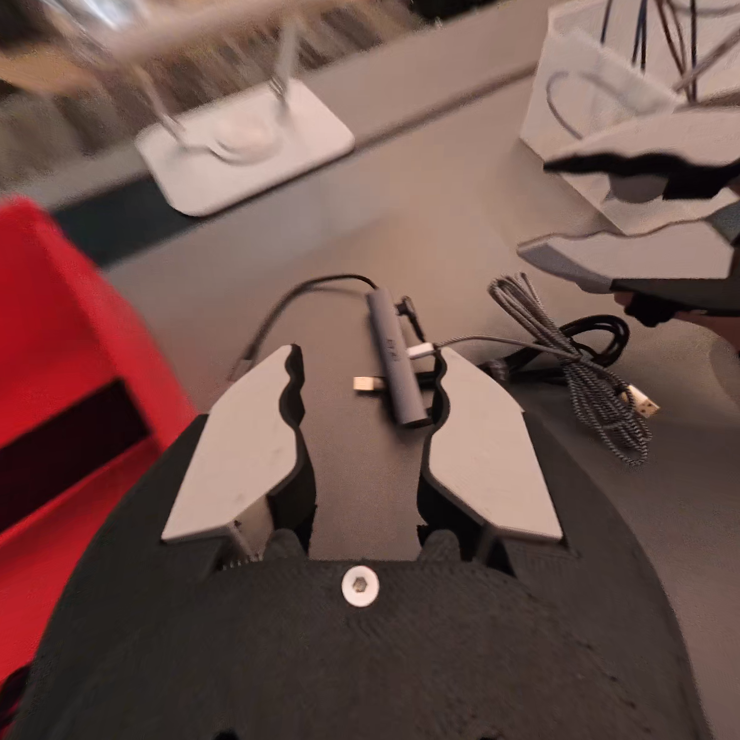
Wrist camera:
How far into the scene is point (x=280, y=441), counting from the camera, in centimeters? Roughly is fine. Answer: Estimated at 8 cm.
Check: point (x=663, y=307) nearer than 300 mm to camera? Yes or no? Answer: yes
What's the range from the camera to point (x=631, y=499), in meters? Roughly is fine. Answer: Looks like 0.22 m.
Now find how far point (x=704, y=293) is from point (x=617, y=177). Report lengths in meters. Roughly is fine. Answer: They're about 0.08 m apart.
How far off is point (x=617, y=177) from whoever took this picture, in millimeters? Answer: 175 mm from the camera.
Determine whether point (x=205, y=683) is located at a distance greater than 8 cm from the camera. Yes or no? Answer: no
